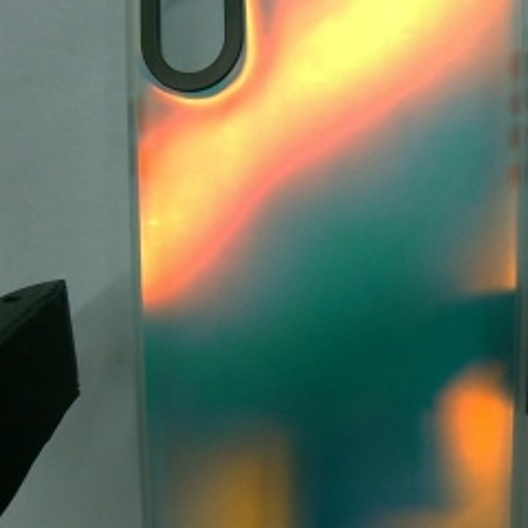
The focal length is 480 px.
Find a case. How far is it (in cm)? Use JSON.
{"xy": [326, 276], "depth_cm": 10.0}
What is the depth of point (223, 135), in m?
0.101
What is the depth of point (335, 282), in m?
0.098
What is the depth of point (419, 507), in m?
0.103
